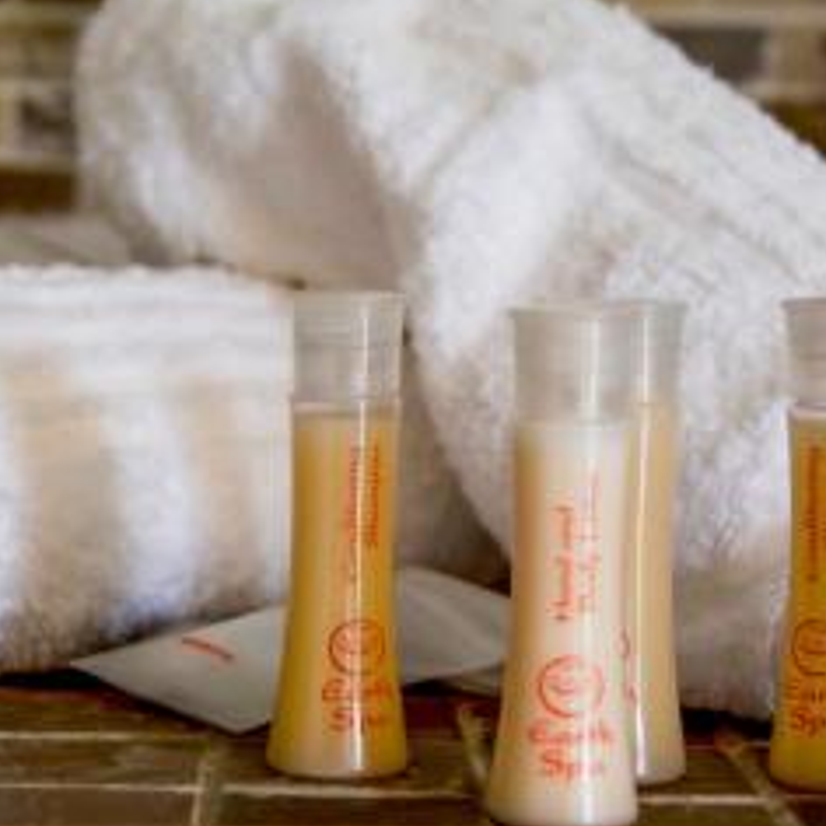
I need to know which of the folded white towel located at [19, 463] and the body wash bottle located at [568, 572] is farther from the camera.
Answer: folded white towel
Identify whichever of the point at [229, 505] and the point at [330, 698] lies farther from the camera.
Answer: point at [229, 505]
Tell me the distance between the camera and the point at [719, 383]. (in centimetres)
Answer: 65.4
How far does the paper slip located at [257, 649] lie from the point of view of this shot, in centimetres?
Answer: 65.4
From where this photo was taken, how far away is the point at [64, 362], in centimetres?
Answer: 68.0
